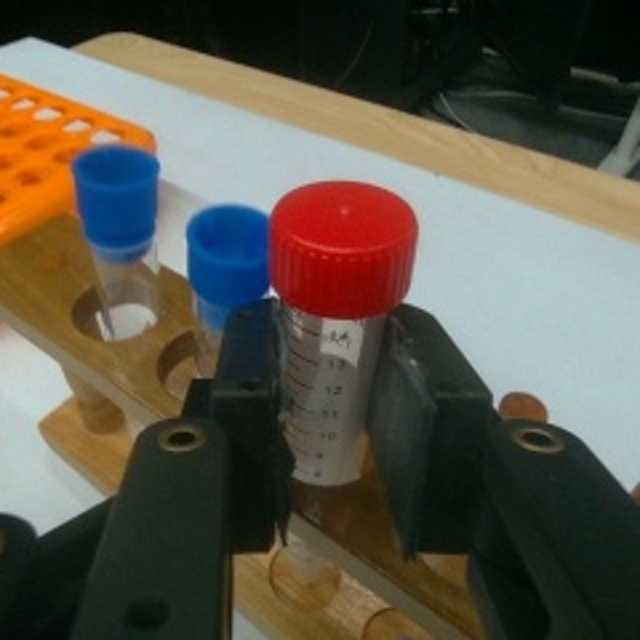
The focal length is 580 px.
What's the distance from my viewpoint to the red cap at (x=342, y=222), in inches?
Close to 2.7 in.
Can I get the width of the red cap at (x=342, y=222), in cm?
I'd say 1.7 cm.
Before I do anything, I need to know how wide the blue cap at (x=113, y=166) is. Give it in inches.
Best guess: 0.6 in.
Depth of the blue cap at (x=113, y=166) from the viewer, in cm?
Somewhere near 11.0 cm.
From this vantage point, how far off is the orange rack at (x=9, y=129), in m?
0.294 m from the camera.
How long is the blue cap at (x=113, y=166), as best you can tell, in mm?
21 mm end to end.
